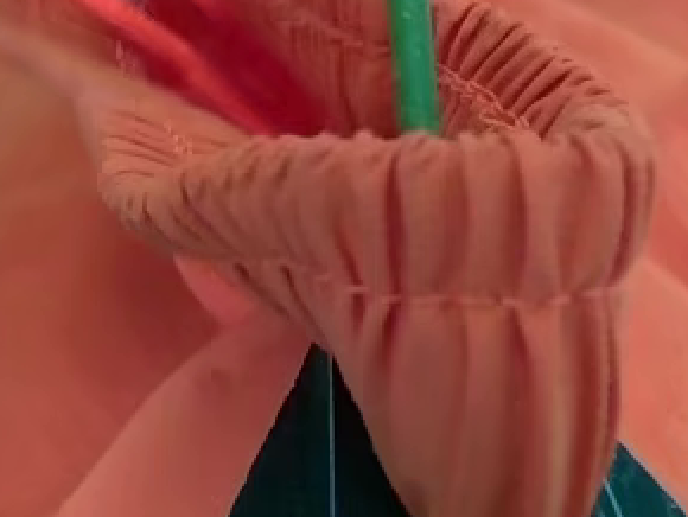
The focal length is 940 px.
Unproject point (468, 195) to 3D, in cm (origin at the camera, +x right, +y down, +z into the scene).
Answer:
(0.7, -0.4, 5.6)

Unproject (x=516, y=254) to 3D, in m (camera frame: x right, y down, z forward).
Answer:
(0.011, 0.000, 0.058)

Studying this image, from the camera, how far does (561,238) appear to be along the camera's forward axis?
0.058m

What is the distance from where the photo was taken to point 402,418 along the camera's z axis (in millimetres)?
61

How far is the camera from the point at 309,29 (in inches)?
3.54

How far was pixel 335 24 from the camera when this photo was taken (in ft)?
0.284

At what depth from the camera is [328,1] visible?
8.6cm

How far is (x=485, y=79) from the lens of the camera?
0.074 metres

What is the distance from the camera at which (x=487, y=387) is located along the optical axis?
5.9 cm

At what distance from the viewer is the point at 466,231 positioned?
0.057m

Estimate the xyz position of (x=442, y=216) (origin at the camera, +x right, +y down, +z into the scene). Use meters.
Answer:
(0.006, -0.003, 0.057)

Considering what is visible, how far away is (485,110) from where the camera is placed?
0.074 meters
